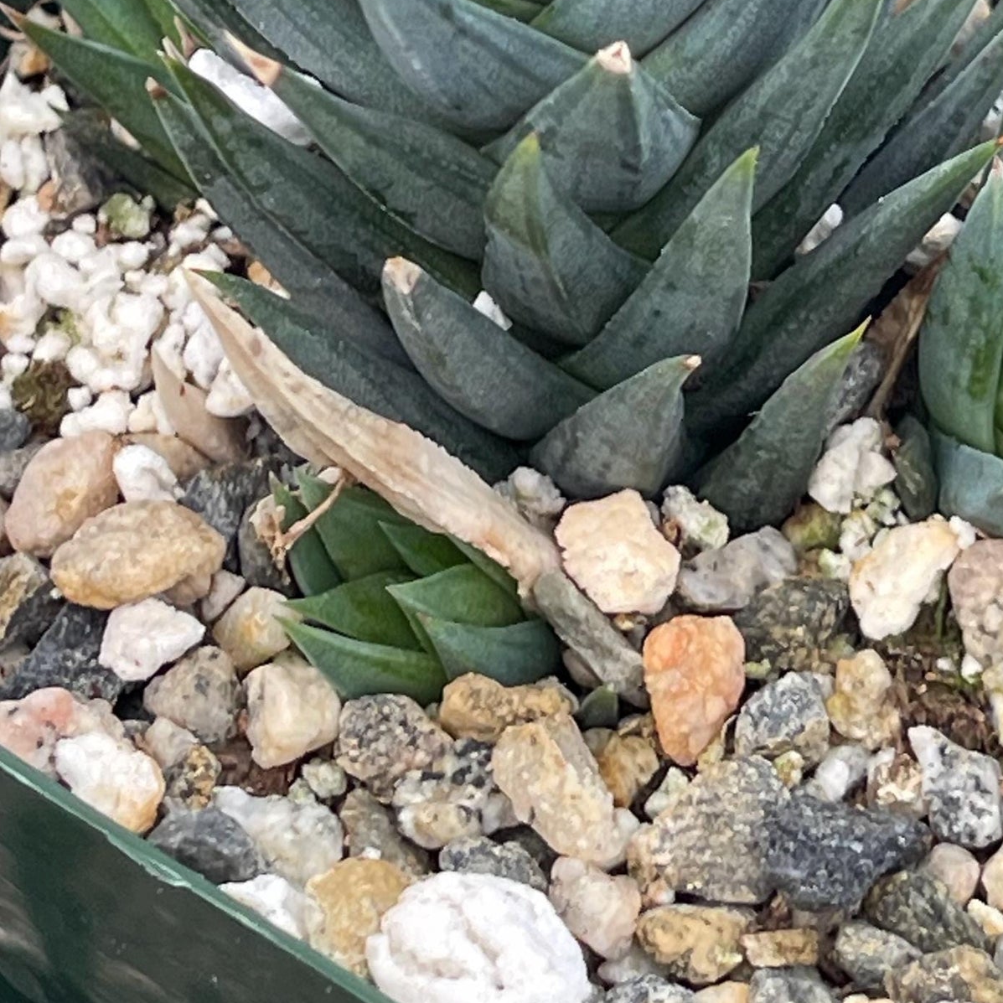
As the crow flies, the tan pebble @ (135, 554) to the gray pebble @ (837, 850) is 4.5 cm.
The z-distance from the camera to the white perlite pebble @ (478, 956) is 20.4 cm.
